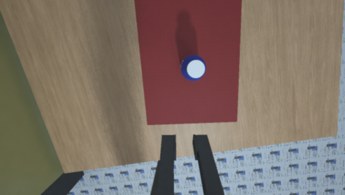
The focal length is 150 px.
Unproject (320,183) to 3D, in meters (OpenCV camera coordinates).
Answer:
(1.526, 0.884, 1.520)

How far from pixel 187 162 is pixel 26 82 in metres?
1.433

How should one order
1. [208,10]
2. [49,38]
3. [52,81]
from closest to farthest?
1. [208,10]
2. [49,38]
3. [52,81]

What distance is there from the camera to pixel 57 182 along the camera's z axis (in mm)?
1308

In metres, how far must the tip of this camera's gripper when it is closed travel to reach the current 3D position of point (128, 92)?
0.346

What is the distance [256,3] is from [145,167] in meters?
1.642

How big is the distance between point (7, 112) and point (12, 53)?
6.91 inches

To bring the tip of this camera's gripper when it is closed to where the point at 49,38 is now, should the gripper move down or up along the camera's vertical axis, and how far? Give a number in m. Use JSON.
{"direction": "up", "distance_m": 0.200}

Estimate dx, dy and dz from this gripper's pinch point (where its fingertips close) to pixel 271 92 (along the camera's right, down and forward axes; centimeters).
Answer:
(27.2, -5.0, 29.1)

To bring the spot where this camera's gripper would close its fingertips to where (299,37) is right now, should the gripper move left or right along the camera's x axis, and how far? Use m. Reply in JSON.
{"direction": "right", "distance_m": 0.320}

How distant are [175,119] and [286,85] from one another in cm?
32.4

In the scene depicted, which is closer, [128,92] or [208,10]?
[208,10]

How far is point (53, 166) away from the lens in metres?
0.507

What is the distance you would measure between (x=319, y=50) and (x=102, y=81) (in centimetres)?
59.7

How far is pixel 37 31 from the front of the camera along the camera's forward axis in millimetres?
414

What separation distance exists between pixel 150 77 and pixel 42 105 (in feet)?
1.172

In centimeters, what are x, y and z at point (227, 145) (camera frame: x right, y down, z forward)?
(17.1, 14.7, 46.2)

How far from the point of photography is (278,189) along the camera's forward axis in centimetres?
156.0

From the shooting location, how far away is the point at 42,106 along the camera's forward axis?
464 mm

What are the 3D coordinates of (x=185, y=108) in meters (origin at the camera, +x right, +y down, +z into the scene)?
(0.038, 0.031, 0.441)

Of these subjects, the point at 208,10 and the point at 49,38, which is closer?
the point at 208,10

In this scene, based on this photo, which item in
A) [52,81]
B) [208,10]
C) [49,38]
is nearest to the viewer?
[208,10]

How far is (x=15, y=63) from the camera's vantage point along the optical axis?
442 millimetres

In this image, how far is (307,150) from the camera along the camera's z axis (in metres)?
1.446

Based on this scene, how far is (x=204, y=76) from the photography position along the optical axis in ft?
1.368

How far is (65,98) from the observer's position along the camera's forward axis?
0.454 meters
